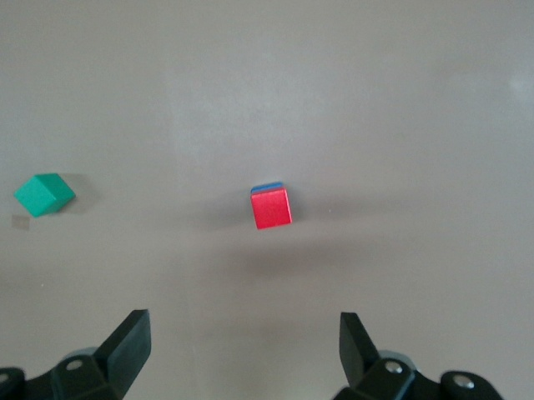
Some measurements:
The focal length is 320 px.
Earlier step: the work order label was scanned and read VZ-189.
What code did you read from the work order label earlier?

The work order label read VZ-189.

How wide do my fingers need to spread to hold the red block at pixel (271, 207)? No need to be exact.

About 0.05 metres

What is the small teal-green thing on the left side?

It is a block shaped like a cube.

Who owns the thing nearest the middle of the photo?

Can't tell from the photo.

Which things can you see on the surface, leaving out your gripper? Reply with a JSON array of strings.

["green block", "red block", "blue block"]

